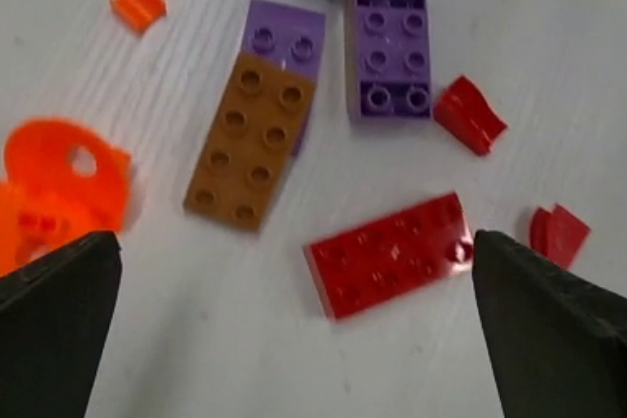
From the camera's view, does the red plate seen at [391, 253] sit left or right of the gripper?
right

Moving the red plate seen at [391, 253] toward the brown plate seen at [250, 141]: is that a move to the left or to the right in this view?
left

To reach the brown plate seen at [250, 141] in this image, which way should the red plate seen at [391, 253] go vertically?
up

